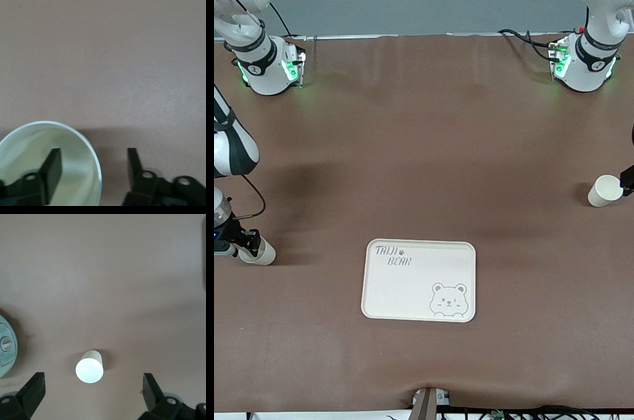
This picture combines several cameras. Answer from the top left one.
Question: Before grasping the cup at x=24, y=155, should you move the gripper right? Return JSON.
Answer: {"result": false}

